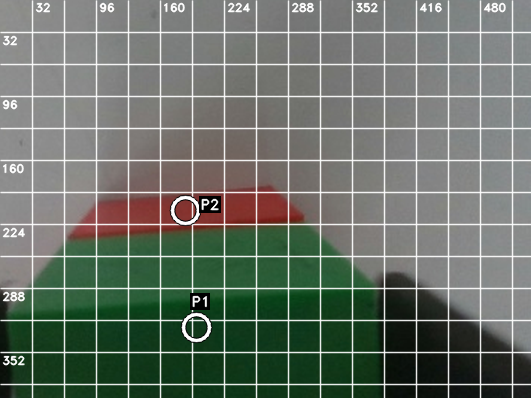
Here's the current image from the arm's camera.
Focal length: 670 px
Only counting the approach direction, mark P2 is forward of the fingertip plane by 5.6 centimetres.
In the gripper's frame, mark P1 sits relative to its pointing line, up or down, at 1.2 centimetres up.
